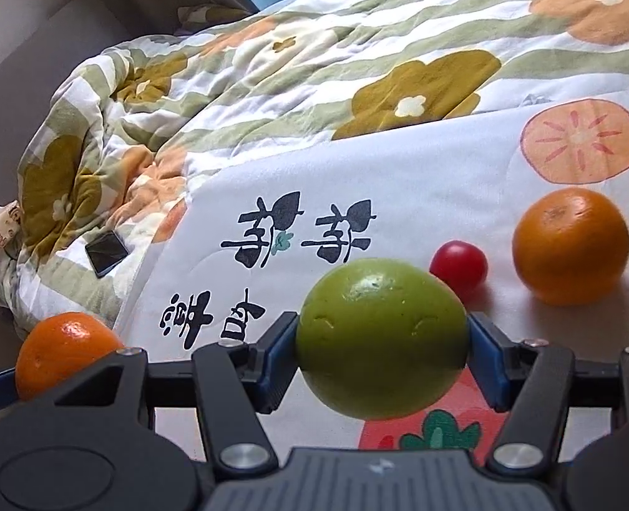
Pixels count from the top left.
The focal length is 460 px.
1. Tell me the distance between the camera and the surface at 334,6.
105.2 centimeters
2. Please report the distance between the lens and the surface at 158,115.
104.5 centimeters
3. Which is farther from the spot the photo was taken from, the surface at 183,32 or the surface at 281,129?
The surface at 183,32
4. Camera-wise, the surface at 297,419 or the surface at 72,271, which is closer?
The surface at 297,419
